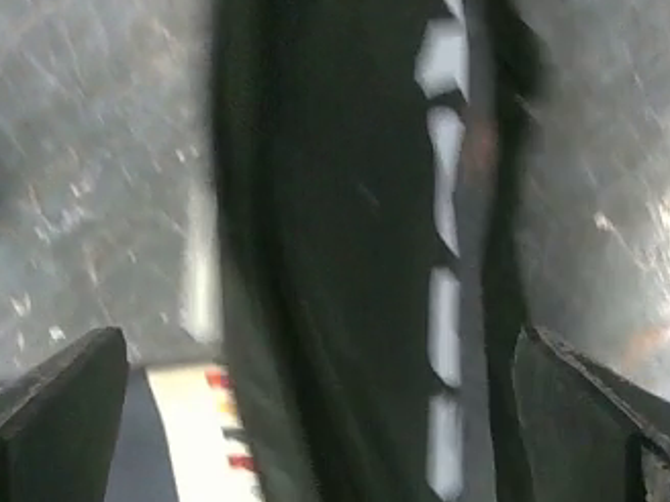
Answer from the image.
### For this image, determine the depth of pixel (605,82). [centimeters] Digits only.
30

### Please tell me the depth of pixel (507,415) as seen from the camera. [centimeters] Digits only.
34

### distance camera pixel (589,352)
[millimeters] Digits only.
321

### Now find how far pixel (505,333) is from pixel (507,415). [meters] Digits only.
0.04

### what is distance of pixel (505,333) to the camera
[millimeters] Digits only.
331

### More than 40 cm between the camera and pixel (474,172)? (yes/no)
No

